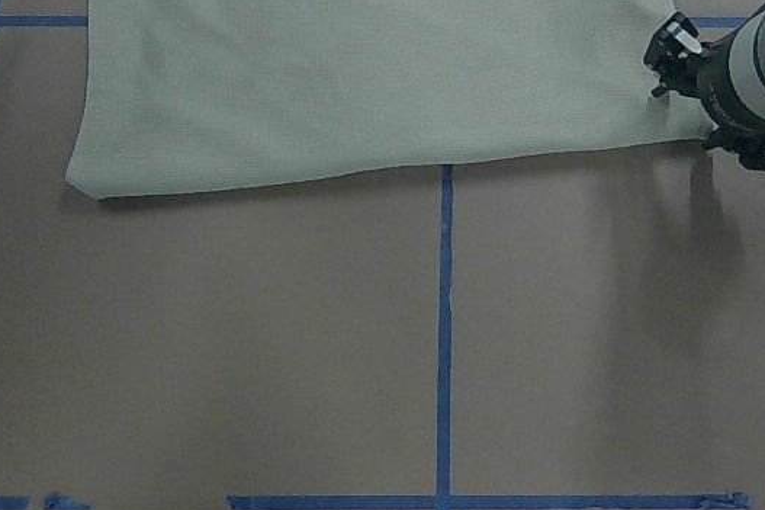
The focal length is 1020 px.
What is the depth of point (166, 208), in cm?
83.2
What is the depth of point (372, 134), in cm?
83.4
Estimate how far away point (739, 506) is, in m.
0.76
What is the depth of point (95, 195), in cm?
82.9
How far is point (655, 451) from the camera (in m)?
0.77
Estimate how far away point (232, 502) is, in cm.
75.8
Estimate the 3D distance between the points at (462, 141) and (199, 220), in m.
0.22
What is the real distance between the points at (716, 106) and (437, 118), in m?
0.25
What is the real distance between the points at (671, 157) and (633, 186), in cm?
4.2
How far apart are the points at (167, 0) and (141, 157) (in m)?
0.15
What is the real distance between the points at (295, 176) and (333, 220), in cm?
4.7
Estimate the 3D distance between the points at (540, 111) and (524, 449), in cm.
26.9
